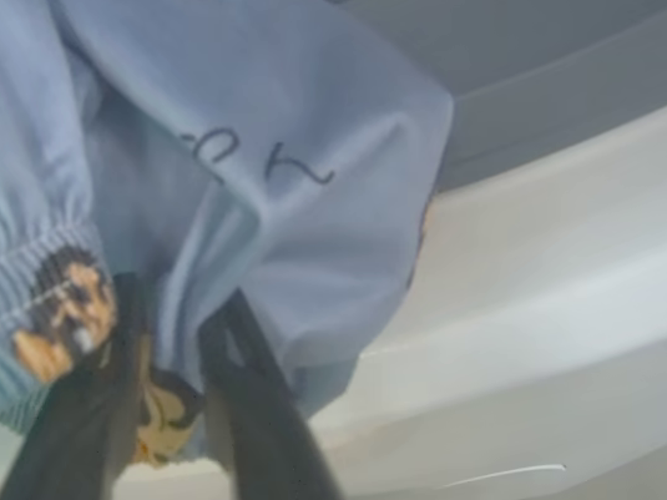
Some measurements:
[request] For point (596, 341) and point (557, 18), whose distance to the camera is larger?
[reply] point (596, 341)
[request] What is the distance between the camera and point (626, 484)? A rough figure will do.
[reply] about 463 mm
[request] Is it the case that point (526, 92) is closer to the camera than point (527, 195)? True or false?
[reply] true
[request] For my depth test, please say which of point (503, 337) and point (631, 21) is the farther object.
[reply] point (503, 337)
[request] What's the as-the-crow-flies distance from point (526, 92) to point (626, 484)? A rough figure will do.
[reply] about 415 mm
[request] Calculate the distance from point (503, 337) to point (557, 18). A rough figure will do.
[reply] about 94 mm
